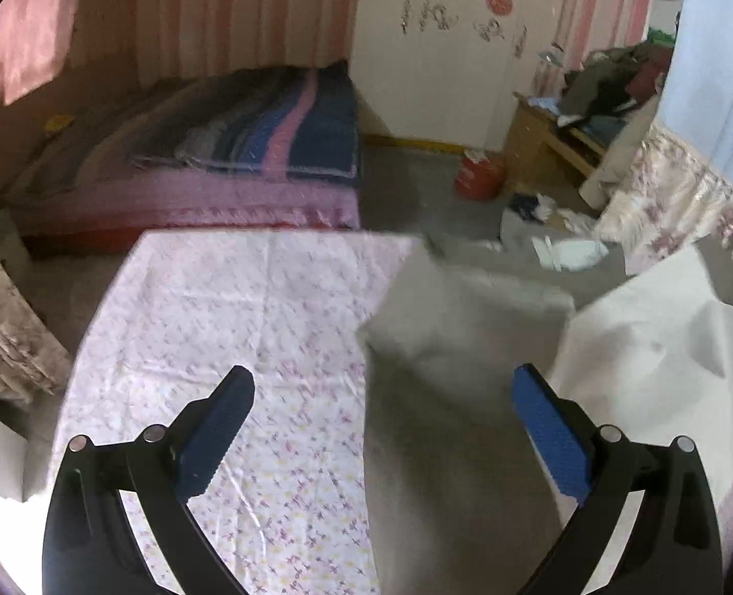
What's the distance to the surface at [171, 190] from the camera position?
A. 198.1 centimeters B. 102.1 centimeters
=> B
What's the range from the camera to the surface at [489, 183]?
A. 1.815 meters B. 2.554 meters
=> A
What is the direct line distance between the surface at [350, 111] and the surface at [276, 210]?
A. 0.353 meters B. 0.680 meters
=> B
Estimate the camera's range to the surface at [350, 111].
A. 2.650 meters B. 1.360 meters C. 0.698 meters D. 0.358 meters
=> B
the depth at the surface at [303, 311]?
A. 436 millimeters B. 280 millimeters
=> B
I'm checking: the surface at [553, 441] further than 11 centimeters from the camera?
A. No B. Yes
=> A
